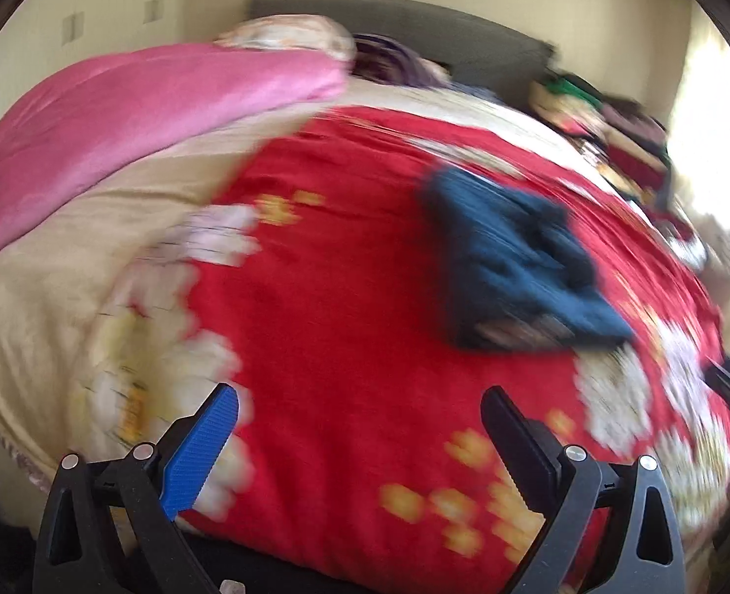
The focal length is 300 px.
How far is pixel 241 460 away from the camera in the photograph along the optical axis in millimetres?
123

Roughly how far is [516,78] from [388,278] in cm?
211.1

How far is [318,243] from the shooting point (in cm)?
23.2

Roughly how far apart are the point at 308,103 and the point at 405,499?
32.14 inches

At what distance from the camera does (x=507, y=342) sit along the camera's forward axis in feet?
0.57

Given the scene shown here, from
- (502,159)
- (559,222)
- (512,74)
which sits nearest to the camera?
(559,222)

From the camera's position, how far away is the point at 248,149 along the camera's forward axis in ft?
1.29

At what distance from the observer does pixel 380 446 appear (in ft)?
0.46

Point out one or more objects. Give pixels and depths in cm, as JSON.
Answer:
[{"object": "blue denim pants", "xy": [515, 261], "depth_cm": 17.3}, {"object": "red floral bedspread", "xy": [343, 325], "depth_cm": 18.1}, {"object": "pink duvet", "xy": [131, 138], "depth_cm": 32.0}]

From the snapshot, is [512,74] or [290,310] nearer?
[290,310]

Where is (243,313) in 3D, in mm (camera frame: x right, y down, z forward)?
(-73, 10, 172)

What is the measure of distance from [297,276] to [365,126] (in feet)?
1.32

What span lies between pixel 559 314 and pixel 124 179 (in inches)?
20.06

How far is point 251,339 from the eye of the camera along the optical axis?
0.16 m

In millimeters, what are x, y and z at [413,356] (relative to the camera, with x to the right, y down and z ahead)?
(28, 35, 174)

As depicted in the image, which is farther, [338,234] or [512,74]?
[512,74]

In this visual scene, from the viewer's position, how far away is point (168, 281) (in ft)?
0.57

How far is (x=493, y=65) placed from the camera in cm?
140.3
